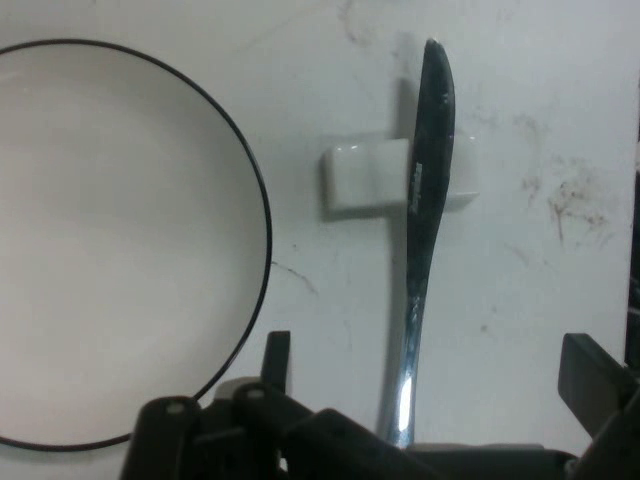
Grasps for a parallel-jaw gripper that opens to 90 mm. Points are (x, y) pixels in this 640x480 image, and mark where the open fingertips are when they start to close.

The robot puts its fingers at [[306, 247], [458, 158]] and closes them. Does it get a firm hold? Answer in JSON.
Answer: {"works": false, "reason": "finger_hits_object"}

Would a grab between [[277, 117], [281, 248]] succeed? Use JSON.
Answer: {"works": false, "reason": "misses"}

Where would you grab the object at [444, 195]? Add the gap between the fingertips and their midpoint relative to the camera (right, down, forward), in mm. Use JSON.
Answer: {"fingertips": [[387, 113], [487, 203]], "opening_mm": 66, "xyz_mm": [57, -40, 298]}

